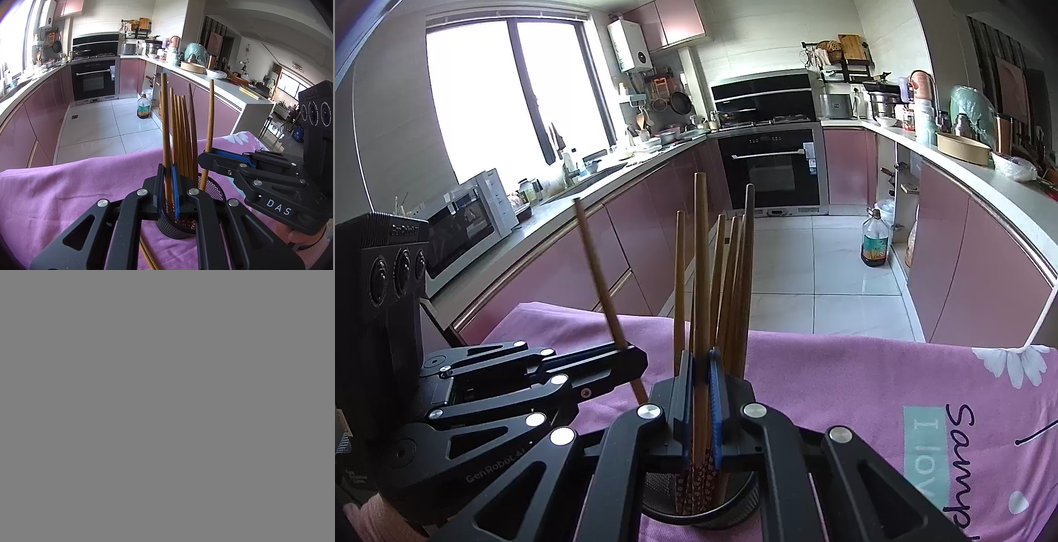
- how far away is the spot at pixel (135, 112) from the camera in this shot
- approximately 1.82 m
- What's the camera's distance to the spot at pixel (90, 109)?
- approximately 1.73 m
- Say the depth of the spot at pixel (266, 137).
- approximately 2.56 m
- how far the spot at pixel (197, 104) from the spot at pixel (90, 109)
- approximately 1.65 m
